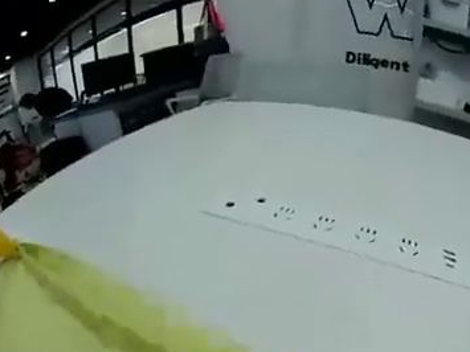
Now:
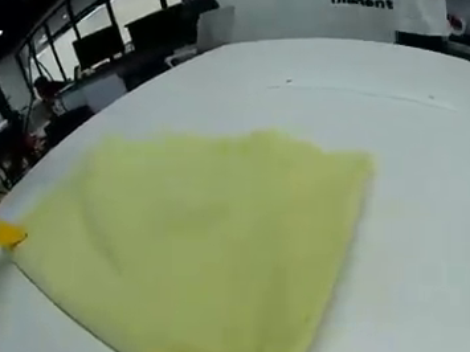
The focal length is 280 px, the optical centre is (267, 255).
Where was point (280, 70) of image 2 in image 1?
[236, 170]
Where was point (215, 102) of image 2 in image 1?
[119, 233]
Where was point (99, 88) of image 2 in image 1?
[96, 122]
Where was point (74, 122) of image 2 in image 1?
[69, 151]
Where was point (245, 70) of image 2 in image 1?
[197, 160]
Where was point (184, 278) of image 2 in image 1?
out of view
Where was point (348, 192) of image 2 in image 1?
out of view
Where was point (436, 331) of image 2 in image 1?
out of view
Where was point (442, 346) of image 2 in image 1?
out of view
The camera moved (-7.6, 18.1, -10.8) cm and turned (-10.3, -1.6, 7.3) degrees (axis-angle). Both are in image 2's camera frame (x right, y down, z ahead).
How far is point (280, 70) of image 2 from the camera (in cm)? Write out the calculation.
In image 1: (236, 170)
Lens distortion: too large to triangulate
Depth by eye ≈ 45.5 cm
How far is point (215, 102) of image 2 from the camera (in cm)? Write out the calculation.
In image 1: (119, 233)
Lens distortion: too large to triangulate
Depth by eye ≈ 37.4 cm
